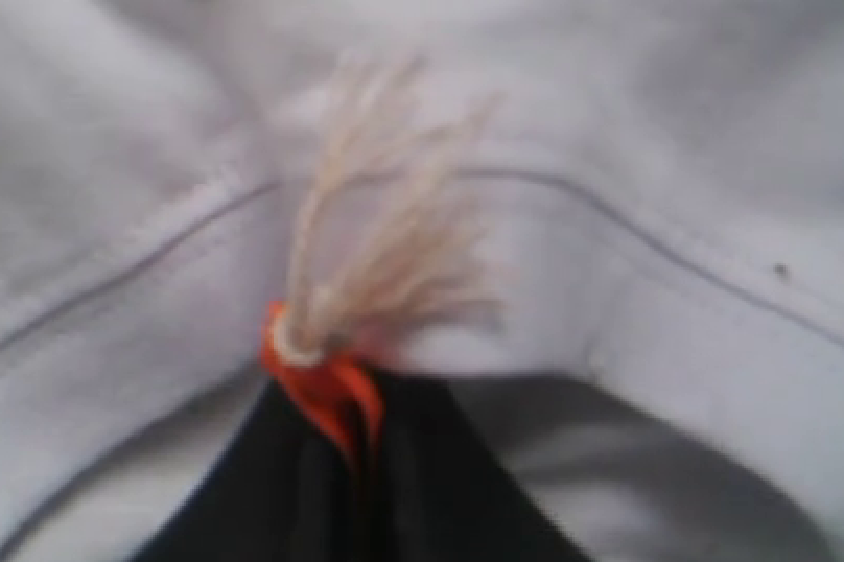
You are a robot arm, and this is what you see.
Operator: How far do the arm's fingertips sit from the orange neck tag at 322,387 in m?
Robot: 0.02
